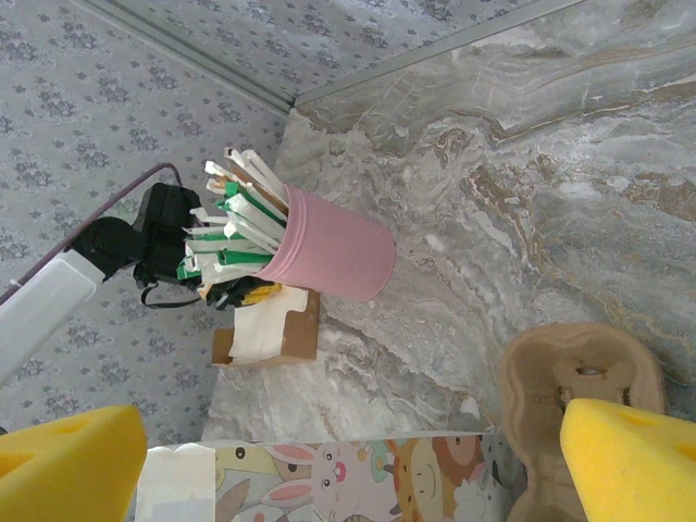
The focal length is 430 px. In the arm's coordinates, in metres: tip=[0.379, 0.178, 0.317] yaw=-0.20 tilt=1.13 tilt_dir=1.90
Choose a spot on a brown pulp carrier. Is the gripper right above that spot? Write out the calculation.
Brown pulp carrier: pixel (576, 375)
Spot straight below the gripper: (687, 445)
Offset right in the picture: about -0.053 m
Offset up in the picture: about 0.051 m
Picture right, in the arm's axes = (cos(yaw), sin(yaw)) = (cos(-0.20), sin(-0.20)) = (0.980, -0.199)
Picture up, in the arm's axes = (-sin(yaw), cos(yaw)) = (0.199, 0.980)
Move = offset right * picture right + offset up * picture up = -0.053 * (0.980, -0.199) + 0.051 * (0.199, 0.980) = (-0.042, 0.061) m
Target = tip + move = (0.379, 0.178) + (-0.042, 0.061) = (0.337, 0.239) m
Distance to move = sqrt((-0.042)^2 + 0.061^2) = 0.074 m
Lined up (within 0.02 m)? 0.074 >= 0.02, so no
